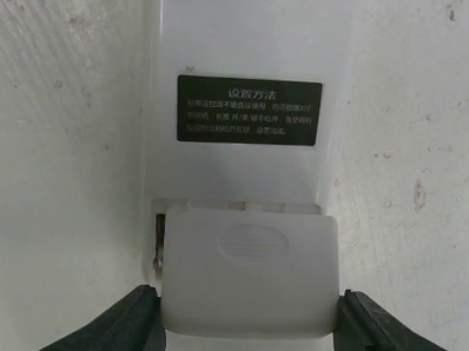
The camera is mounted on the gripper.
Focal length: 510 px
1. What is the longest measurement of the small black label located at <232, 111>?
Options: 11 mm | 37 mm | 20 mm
37 mm
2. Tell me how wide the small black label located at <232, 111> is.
16 mm
